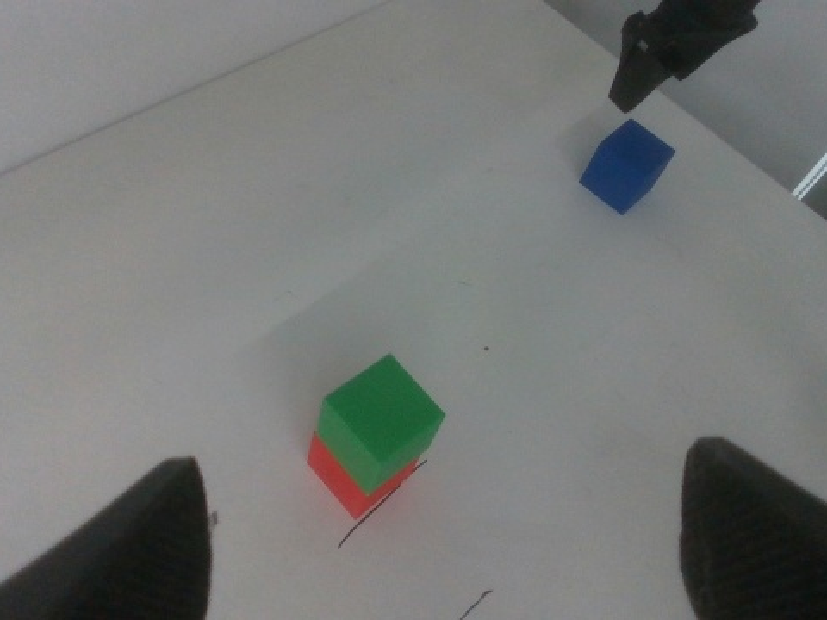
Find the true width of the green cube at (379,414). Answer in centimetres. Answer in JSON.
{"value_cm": 6.8}

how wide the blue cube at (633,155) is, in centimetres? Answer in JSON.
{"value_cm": 5.7}

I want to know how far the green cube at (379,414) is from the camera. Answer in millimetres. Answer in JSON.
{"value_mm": 438}

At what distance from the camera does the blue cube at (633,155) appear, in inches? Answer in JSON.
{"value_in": 27.0}

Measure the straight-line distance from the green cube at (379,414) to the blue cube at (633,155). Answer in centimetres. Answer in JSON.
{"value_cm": 37.6}

